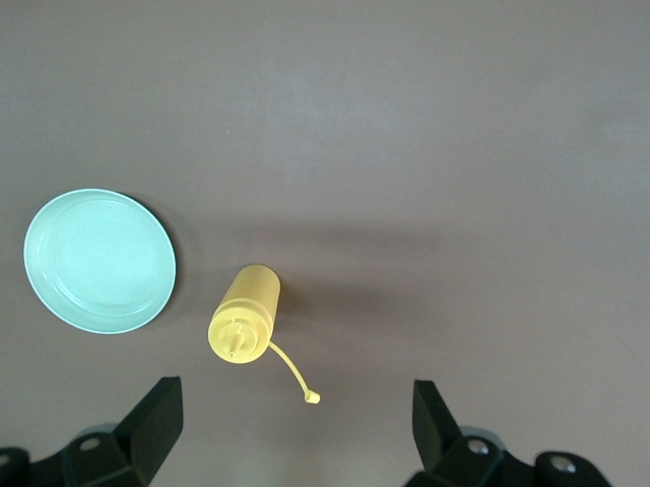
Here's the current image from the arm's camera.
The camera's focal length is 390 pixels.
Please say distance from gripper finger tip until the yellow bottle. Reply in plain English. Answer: It measures 9.1 inches.
